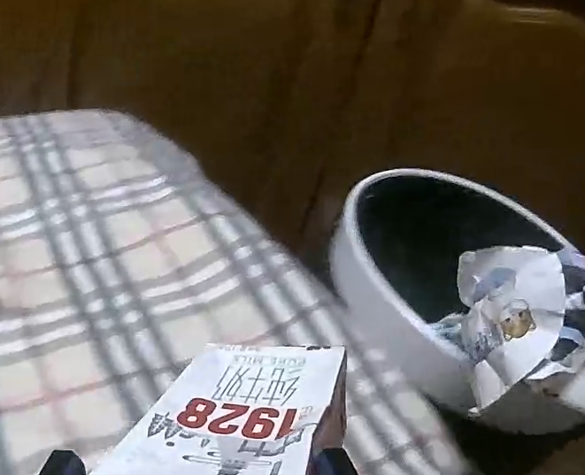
[request] Estimate depth: the point at (70,106). (in millimeters)
[reply] 775mm
[request] What distance is the point at (44,316) from the camera at? (in millimeters)
[reply] 217mm
[request] Between the point at (198,405) and the point at (322,303), how far is it? (in millimeters)
[reply] 129mm
[request] Measure the point at (96,222) to the point at (70,106), straight line. (in millimeters)
[reply] 587mm
[request] Could you figure out which of the point at (532,179) and the point at (322,303) is farther away?
[reply] the point at (532,179)
[request] From the point at (532,179), how far is the point at (373,62)? (in millimeters)
[reply] 242mm
[request] Tell me the distance from the viewpoint to the point at (96,222). (in millimeters)
[reply] 273mm
[request] Is the point at (373,62) at less than 300mm from the camera? Reply YES or NO.
[reply] NO
